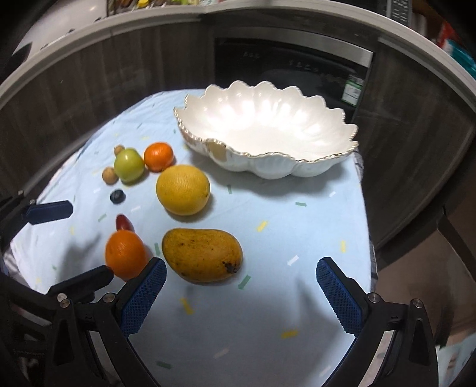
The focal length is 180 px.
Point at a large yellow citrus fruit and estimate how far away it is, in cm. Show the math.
Position in the image: (182, 187)
Opposite edges: (182, 164), (182, 215)
Size in the image = 215 - 164 = 51 px
Actual size ≈ 5.3 cm
Distance from the camera = focal length × actual size / size in the image = 180 × 5.3 / 51 = 18.7 cm
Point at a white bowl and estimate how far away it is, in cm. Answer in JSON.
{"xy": [263, 129], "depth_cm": 31.8}
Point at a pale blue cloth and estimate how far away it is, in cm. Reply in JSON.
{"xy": [230, 343], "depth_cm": 12.2}
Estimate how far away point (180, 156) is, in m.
0.27
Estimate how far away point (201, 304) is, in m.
0.14
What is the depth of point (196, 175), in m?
0.18
